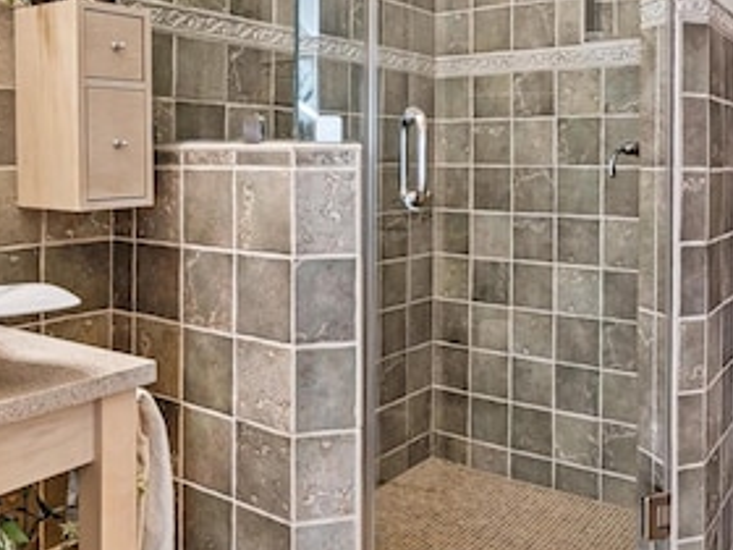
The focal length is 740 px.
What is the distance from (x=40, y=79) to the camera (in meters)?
1.56

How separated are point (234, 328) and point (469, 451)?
116cm

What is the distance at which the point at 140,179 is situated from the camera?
5.24ft

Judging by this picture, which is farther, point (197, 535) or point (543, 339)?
point (543, 339)

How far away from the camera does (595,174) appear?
7.04 ft

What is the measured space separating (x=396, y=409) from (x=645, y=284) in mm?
688

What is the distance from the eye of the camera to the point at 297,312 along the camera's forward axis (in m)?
1.42

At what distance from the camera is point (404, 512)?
1831 millimetres

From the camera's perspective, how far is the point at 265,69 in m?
1.85

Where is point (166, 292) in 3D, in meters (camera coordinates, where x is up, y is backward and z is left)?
(-0.03, -1.67, 0.42)

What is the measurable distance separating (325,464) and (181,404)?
1.19 ft

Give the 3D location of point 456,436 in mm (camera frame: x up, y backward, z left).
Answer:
(-484, -2358, -290)

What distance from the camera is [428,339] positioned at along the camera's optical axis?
212 centimetres

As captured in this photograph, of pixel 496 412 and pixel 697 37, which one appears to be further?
pixel 496 412

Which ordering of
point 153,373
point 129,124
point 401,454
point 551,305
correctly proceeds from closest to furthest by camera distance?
point 153,373, point 129,124, point 401,454, point 551,305

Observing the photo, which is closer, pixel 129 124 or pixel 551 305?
pixel 129 124

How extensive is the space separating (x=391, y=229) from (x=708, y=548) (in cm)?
105

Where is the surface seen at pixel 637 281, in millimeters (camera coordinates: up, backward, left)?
(-16, -1923, -724)

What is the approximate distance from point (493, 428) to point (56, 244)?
4.68 ft

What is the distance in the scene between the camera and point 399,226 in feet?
5.96

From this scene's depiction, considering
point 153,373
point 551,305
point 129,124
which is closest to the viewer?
point 153,373

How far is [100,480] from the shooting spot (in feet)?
4.07

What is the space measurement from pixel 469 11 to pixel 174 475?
154 centimetres
